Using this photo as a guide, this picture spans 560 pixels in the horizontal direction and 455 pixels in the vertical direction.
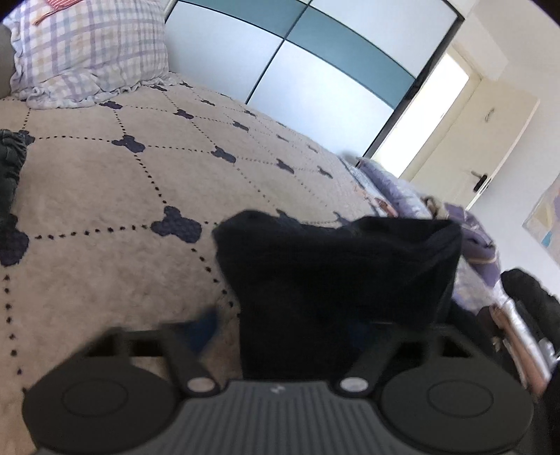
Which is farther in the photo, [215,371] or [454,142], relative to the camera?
[454,142]

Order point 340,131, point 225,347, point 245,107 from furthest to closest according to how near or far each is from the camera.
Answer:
1. point 340,131
2. point 245,107
3. point 225,347

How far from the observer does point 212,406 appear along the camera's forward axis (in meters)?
0.05

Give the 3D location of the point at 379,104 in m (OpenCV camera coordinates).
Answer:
(0.679, -0.941, 1.455)

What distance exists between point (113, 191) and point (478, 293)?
2.808 ft

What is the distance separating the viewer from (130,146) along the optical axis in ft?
1.18

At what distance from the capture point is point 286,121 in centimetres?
154.2

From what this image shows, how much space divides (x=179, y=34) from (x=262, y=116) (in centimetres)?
95.1

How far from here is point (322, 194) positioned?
662mm

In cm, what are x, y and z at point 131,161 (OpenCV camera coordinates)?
(-21.6, -12.6, 33.0)

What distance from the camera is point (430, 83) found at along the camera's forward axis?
188.3 cm

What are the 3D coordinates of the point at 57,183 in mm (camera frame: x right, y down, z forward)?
(-258, -74, 219)

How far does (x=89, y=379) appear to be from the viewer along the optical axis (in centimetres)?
5.3

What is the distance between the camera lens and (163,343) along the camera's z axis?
76 mm

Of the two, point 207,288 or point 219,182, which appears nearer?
point 207,288

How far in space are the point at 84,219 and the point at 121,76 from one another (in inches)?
21.49

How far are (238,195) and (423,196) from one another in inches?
39.46

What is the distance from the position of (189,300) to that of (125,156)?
261 mm

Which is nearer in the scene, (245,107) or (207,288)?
(207,288)

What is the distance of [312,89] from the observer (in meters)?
1.41

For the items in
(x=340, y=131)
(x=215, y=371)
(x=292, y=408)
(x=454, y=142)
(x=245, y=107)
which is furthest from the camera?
(x=454, y=142)

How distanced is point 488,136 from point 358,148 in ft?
4.19

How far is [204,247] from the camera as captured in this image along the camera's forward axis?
0.914ft
